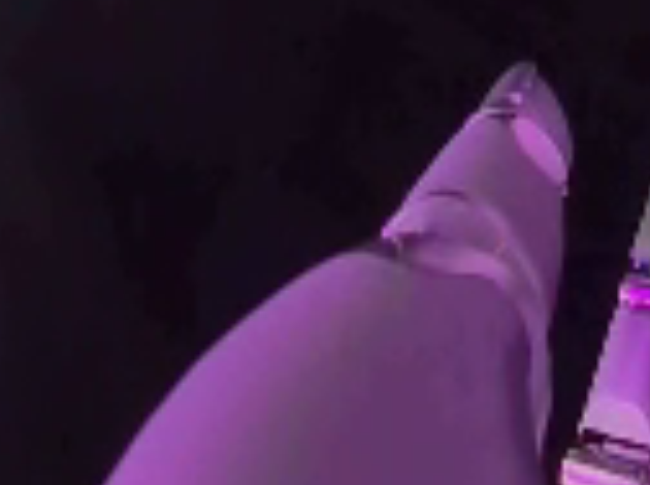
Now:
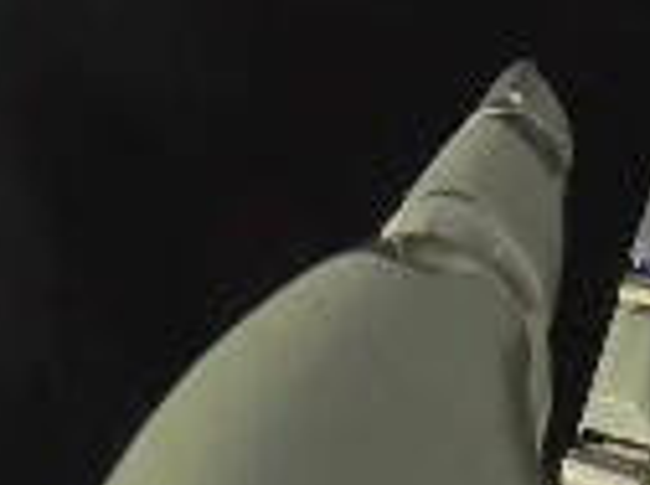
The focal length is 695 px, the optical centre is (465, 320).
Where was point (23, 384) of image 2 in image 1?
[46, 378]
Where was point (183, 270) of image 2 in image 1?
[206, 264]
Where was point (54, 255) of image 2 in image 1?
[76, 250]
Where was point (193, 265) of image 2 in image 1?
[216, 259]
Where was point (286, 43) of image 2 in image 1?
[305, 38]
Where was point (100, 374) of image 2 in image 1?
[124, 366]
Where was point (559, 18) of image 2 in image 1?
[576, 12]
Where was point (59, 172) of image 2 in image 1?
[80, 168]
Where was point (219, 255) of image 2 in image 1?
[241, 248]
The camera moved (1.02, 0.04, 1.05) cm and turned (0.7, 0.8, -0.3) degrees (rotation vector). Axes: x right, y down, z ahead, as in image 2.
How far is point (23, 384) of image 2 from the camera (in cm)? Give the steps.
In image 1: (46, 378)
Lens distortion: too large to triangulate
Depth by eye ≈ 64.4 cm
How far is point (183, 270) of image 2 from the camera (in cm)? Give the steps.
In image 1: (206, 264)
Lens distortion: too large to triangulate
Depth by eye ≈ 65.0 cm
